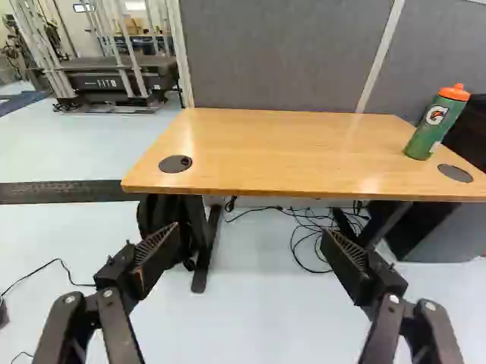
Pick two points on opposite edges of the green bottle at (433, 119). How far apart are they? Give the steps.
Real span ≈ 7.6 cm
Edges: (424, 114), (448, 129)
Span in pixels = sqrt((448 - 424)^2 + (129 - 114)^2) = 28 px
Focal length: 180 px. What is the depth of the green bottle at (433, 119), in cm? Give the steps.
Depth = focal length * real span / span in pixels = 180 * 7.6 / 28 = 48.9 cm
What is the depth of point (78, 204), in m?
1.356
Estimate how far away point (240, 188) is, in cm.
44.6
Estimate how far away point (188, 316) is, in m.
0.836
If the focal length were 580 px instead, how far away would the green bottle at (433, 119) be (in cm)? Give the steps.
Depth = focal length * real span / span in pixels = 580 * 7.6 / 28 = 157.4 cm
